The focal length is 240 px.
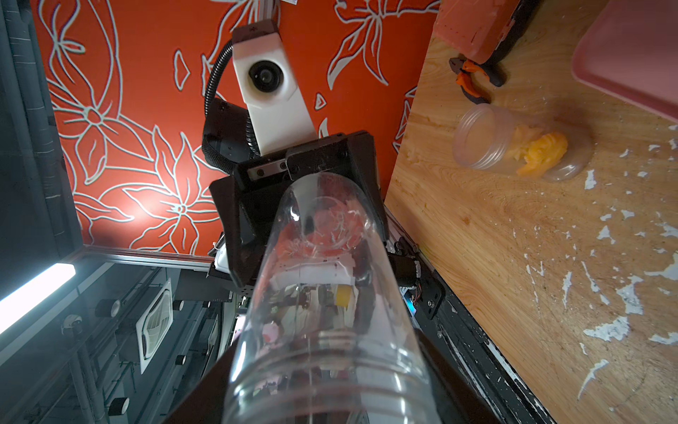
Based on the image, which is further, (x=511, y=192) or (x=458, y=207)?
(x=458, y=207)

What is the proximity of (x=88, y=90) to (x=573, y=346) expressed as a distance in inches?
40.30

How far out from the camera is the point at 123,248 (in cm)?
76.5

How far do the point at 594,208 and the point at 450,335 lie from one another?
28.0 cm

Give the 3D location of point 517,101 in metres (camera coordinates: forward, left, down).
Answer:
(0.350, -0.274, -0.144)

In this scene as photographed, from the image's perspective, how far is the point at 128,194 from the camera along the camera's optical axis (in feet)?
2.314

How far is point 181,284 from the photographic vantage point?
0.912 meters

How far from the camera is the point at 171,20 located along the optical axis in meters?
0.569

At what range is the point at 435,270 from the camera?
0.484m

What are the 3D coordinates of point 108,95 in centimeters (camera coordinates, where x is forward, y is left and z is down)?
(60.7, 57.3, -26.6)

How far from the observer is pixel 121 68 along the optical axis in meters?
0.591

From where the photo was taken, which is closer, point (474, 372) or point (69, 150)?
point (474, 372)

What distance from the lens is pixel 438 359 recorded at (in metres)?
0.083

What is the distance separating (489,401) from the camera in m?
0.061

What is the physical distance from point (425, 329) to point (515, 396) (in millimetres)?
190

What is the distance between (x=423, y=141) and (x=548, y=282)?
38.9cm

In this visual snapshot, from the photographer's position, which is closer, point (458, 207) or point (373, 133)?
point (458, 207)

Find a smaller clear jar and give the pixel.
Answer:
[520, 146]
